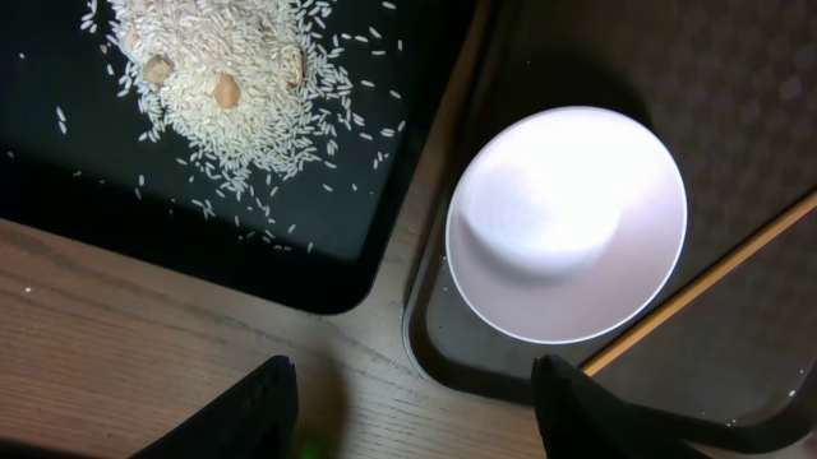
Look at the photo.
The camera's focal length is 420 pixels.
Q1. Is the black tray @ (89, 211) beyond where the jaws end up after a 200 mm advance along their pointing direction? (yes/no)
A1. No.

Q2. How far to go forward till I'm level with the white bowl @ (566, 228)?
A2. Approximately 149 mm.

Q3. Should you shift left or right to be lined up with the white bowl?
A3. The answer is right.

Q4. gap between jaw tips and the brown tray @ (661, 61)?
A4. The gap is 230 mm.

Q5. Would lining up on the black tray @ (89, 211) mean heading right? (yes/no)
A5. No.

